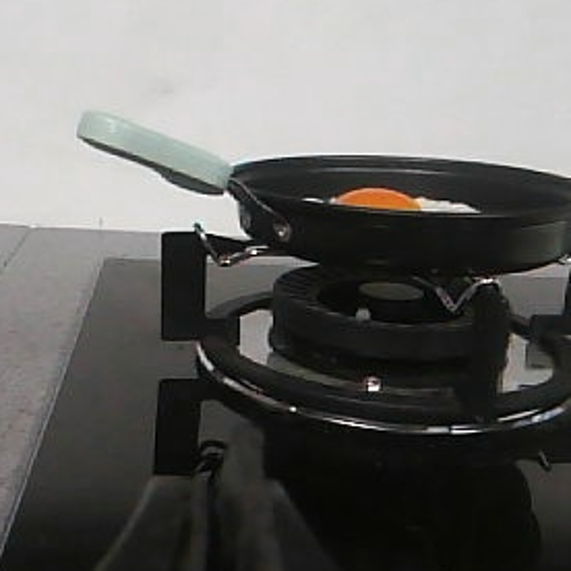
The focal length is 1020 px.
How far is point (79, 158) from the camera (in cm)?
70.9
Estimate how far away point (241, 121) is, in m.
0.703
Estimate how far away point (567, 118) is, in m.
0.707
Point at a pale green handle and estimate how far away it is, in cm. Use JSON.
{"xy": [185, 164], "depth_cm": 38.4}
